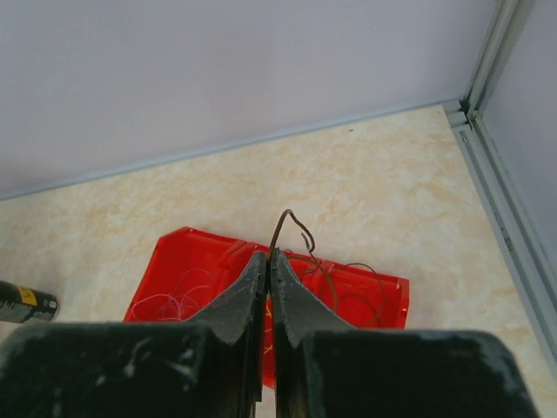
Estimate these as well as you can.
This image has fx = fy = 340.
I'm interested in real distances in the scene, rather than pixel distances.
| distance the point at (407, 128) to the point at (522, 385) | 62.5 centimeters |
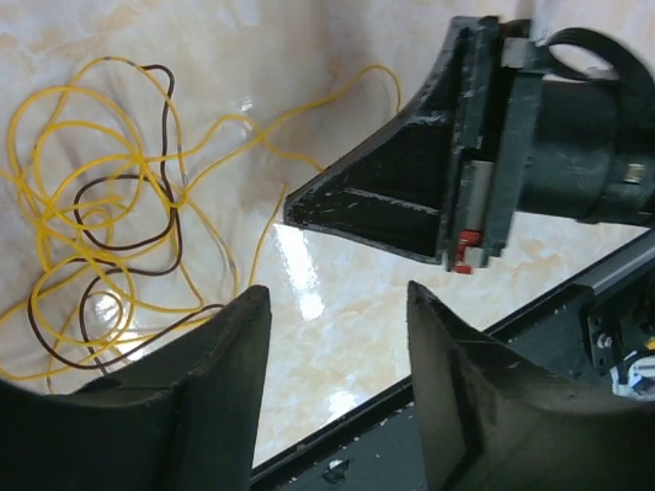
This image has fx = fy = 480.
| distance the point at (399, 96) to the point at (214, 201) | 13.1 centimeters |
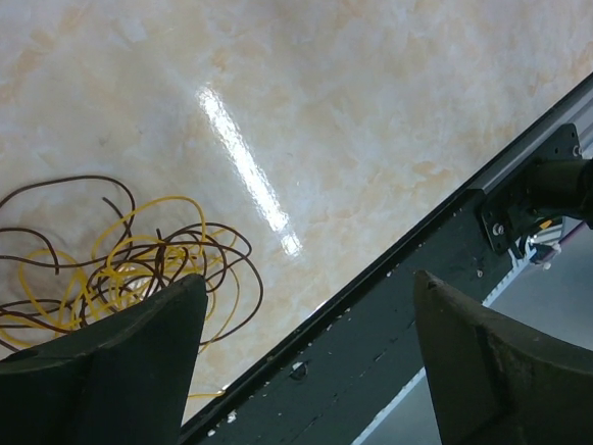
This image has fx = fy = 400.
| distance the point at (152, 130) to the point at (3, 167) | 8.4 centimeters |
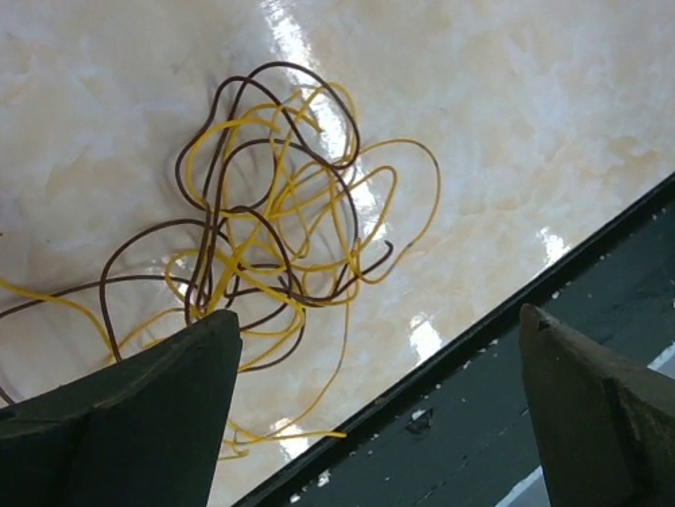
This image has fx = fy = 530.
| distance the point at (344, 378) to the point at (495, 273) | 11.0 centimeters |
